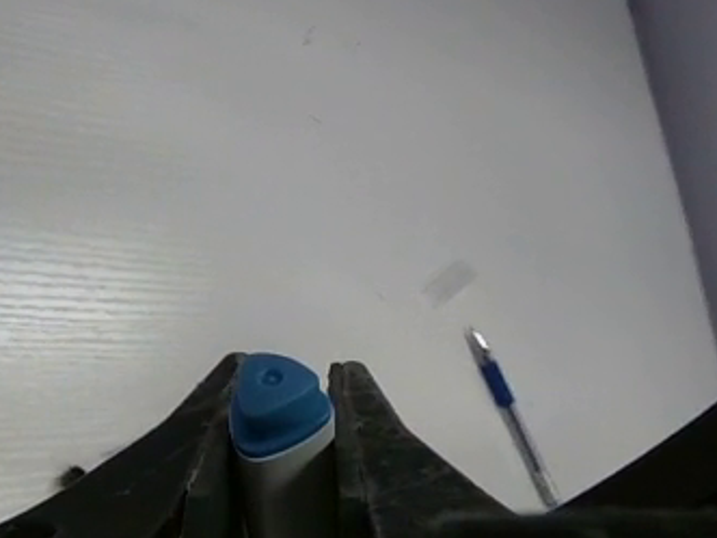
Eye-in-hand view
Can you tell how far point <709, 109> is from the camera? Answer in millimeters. About 853 mm
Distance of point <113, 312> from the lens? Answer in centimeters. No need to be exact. About 36 cm
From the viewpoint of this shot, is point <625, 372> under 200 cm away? Yes
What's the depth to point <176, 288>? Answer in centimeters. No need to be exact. About 38 cm
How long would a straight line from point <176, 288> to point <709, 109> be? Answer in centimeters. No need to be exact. About 66 cm
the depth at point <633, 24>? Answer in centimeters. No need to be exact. About 92 cm
